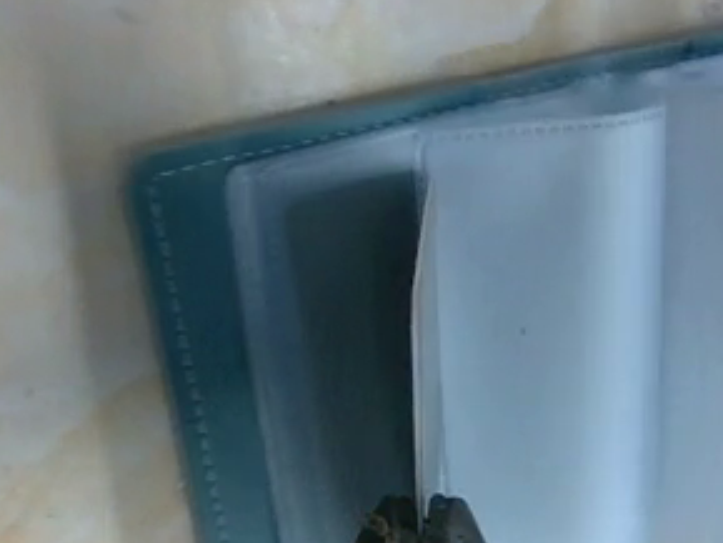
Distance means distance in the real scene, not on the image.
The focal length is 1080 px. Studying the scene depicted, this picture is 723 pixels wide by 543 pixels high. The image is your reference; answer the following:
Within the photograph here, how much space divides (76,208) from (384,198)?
0.157ft

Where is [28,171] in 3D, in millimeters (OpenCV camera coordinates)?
(-45, -13, 150)

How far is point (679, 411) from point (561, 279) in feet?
0.132

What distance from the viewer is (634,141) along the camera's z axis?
0.174 m

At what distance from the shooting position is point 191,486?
0.175 m

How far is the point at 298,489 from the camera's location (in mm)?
183

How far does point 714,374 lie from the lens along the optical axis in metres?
0.188

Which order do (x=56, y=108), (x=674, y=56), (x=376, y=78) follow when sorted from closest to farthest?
(x=56, y=108) < (x=376, y=78) < (x=674, y=56)

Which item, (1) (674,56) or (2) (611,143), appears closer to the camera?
(2) (611,143)

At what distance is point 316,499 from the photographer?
0.185m

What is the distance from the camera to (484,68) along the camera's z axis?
7.01 inches

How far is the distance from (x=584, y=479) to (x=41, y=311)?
3.69 inches

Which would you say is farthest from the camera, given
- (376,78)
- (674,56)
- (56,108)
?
(674,56)

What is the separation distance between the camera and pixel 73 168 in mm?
153

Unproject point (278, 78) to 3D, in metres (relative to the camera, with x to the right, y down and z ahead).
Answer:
(-0.012, -0.028, 0.163)

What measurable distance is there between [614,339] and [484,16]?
0.056 m

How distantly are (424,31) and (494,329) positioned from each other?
0.048 metres

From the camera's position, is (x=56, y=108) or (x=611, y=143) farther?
(x=611, y=143)

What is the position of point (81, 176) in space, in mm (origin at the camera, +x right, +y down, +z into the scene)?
(-38, -13, 154)

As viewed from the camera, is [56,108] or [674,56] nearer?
[56,108]

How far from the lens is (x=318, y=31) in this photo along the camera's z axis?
6.44 inches

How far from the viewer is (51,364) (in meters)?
0.159

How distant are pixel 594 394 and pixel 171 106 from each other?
83 mm
